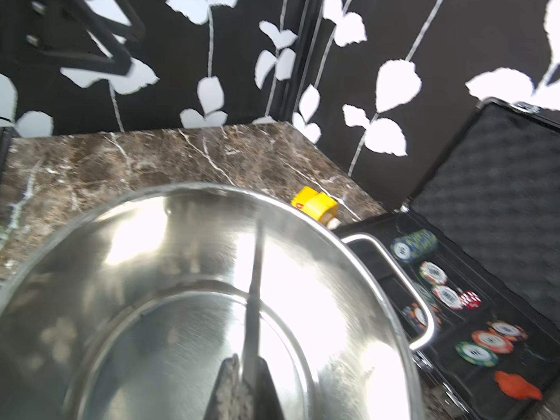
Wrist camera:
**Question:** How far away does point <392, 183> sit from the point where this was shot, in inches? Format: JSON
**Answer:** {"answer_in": 25.2}

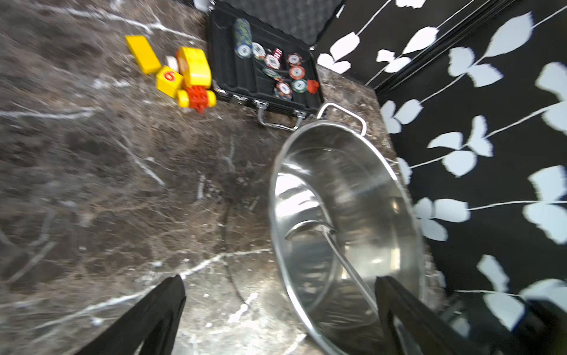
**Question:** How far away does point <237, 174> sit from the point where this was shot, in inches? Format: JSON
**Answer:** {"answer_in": 14.3}

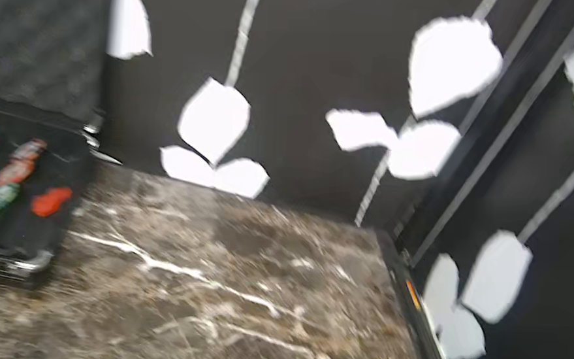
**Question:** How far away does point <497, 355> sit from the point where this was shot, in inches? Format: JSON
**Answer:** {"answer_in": 18.7}

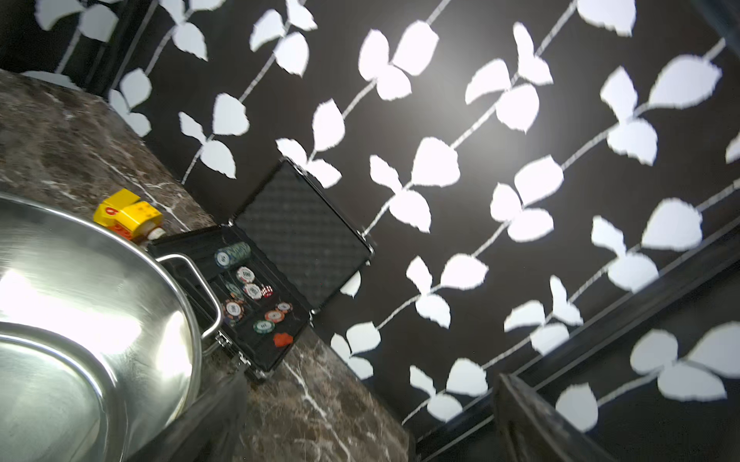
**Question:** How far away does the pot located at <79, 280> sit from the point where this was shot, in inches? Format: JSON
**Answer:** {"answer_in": 10.2}

